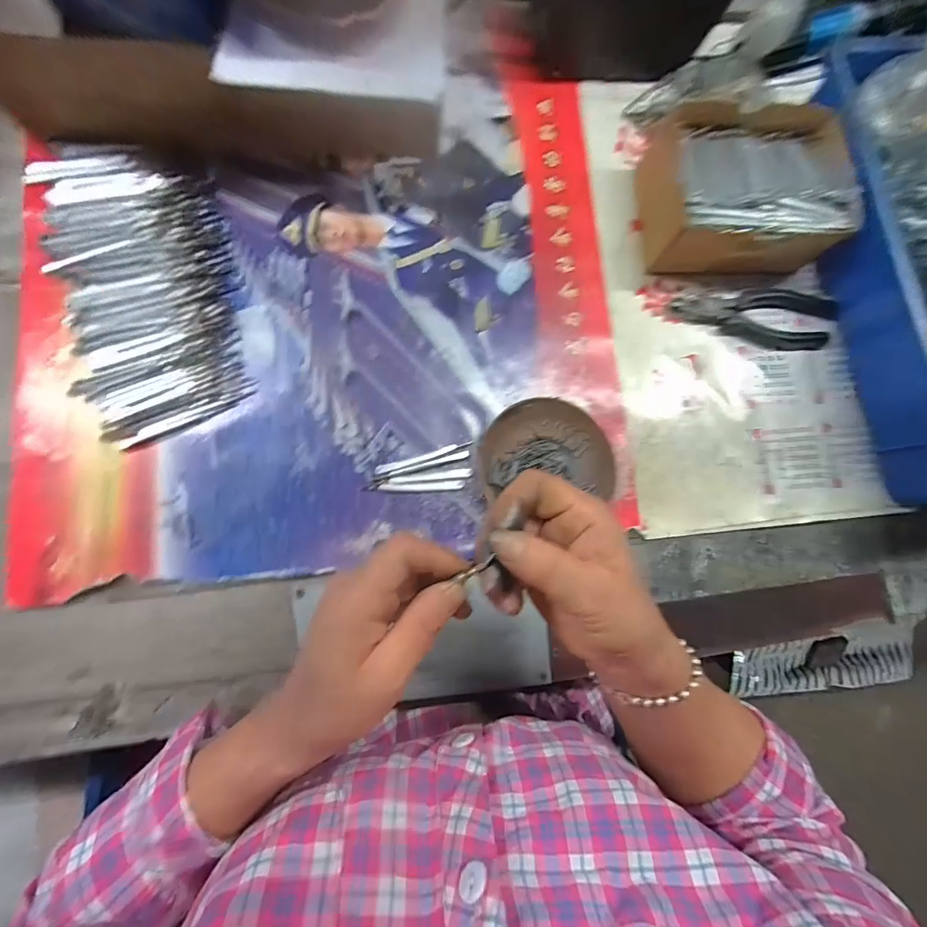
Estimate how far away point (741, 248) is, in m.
0.37
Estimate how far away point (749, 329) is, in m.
0.42
